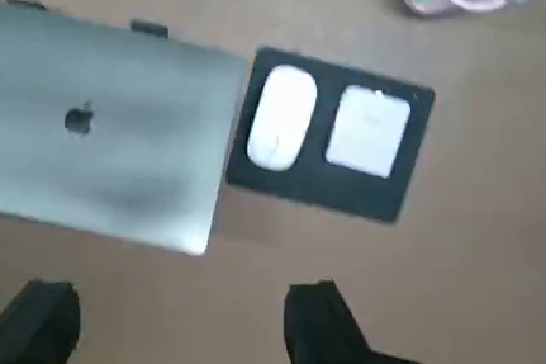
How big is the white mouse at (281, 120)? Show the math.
True span: about 11.5 cm
Endpoints: (266, 169), (298, 68)
Span in the image = sqrt((298 - 266)^2 + (169 - 68)^2) = 106 px
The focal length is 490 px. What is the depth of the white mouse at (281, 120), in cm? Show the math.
Depth = focal length * true span / span in the image = 490 * 11.5 / 106 = 53.2 cm
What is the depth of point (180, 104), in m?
0.506
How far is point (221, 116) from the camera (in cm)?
50.7
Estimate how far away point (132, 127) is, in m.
0.497
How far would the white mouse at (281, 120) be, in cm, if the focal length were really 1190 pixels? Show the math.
Depth = focal length * true span / span in the image = 1190 * 11.5 / 106 = 129.1 cm
